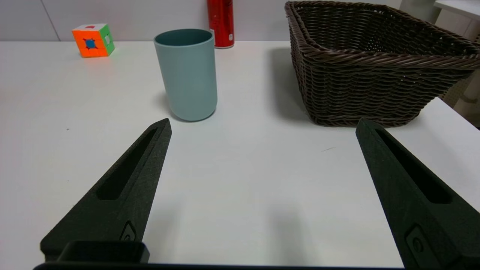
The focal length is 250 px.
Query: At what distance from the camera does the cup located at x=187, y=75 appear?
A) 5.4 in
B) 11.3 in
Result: B) 11.3 in
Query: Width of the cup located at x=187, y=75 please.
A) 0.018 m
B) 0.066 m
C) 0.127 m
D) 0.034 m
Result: B) 0.066 m
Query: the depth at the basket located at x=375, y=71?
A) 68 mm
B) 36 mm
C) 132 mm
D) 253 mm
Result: D) 253 mm
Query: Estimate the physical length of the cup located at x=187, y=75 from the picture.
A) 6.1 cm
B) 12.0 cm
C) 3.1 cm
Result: B) 12.0 cm
